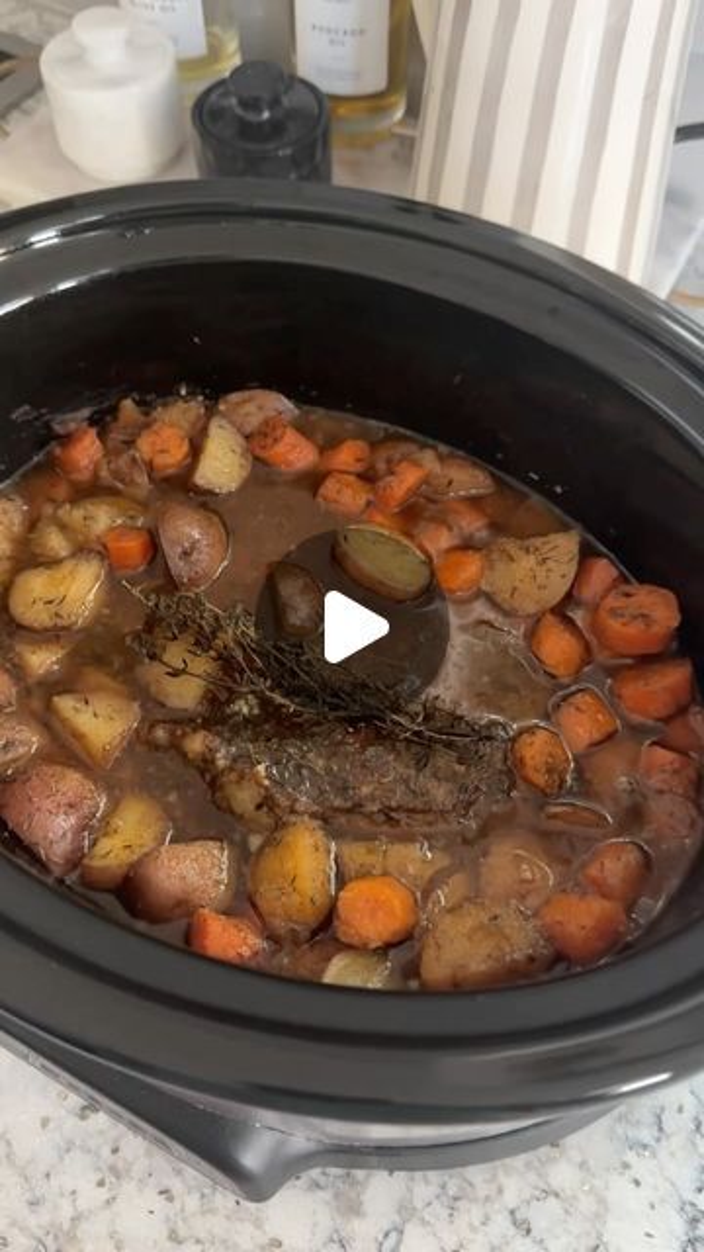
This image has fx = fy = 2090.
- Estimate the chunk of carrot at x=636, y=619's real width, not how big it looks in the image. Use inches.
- 1.2 in
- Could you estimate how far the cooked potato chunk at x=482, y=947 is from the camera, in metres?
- 0.742 m
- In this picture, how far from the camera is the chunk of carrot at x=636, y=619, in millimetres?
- 829 mm
